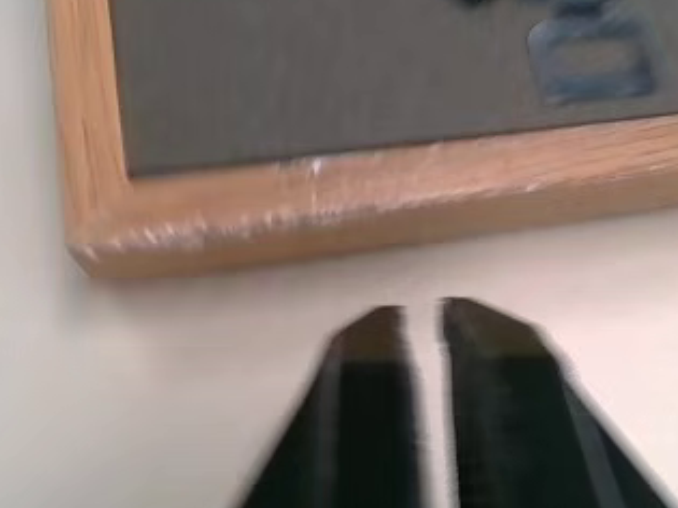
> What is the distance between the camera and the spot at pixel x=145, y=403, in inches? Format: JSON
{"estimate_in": 5.0}
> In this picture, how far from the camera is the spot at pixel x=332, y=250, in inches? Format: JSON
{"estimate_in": 5.3}
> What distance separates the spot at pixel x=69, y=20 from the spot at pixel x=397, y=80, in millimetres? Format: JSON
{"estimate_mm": 50}
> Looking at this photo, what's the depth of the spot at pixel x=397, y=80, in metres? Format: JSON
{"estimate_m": 0.128}
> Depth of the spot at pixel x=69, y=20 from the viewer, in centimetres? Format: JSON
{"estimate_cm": 12.8}
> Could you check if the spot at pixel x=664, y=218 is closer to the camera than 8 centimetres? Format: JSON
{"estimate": false}
